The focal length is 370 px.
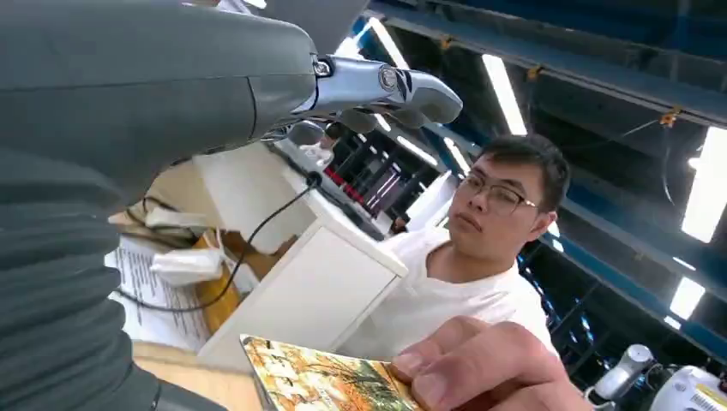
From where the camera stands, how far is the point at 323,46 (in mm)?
492

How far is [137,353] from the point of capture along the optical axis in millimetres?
398

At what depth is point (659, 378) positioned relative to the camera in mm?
1374
